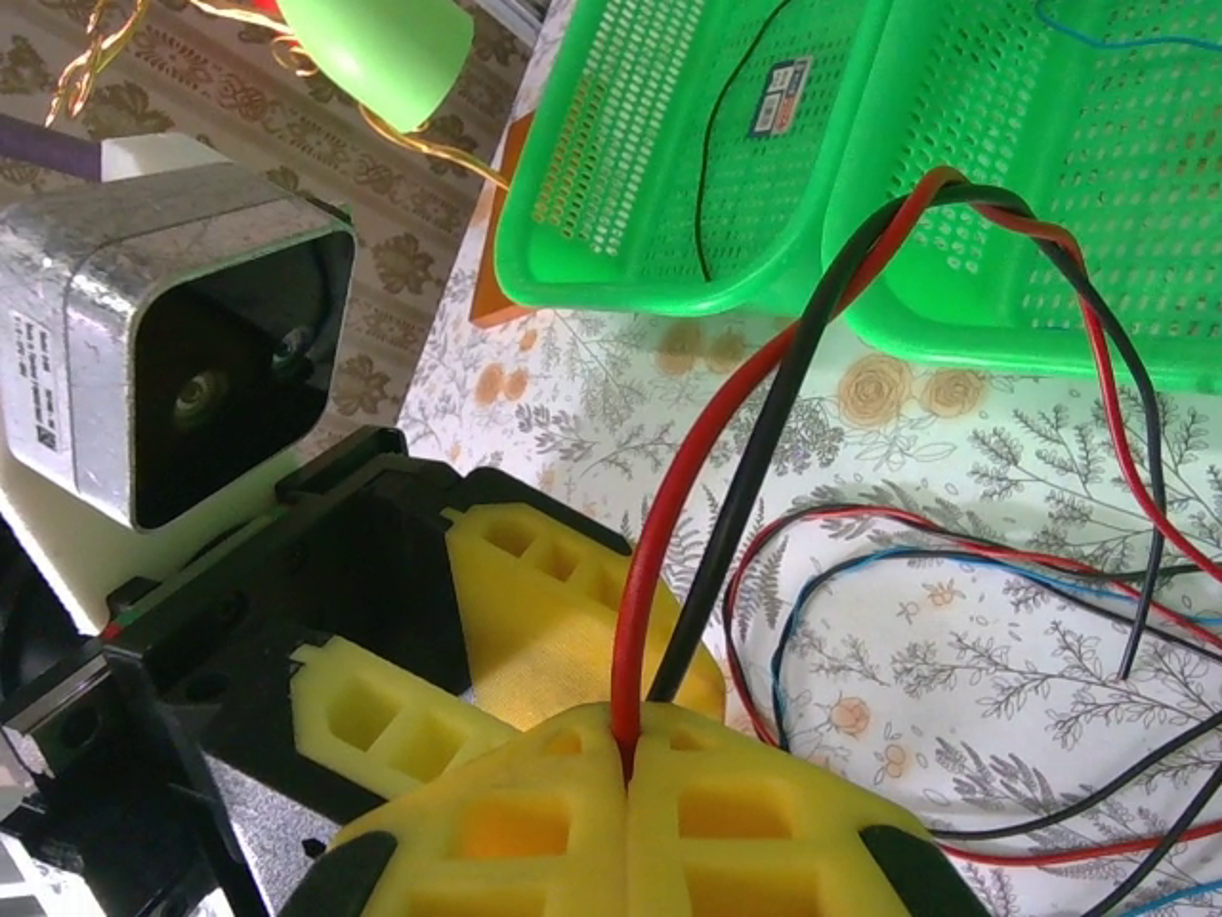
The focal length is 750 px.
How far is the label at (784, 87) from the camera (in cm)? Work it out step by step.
Physical span ≈ 5.5 cm
Opposite edges: (768, 137), (794, 59)
Span in pixels = √((794 - 768)² + (137 - 59)²) = 82 px
Depth = focal length × physical span / span in pixels = 750 × 5.5 / 82 = 50.3 cm
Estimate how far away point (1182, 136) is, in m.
0.310
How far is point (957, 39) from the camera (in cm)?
32.2
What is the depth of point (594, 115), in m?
0.524
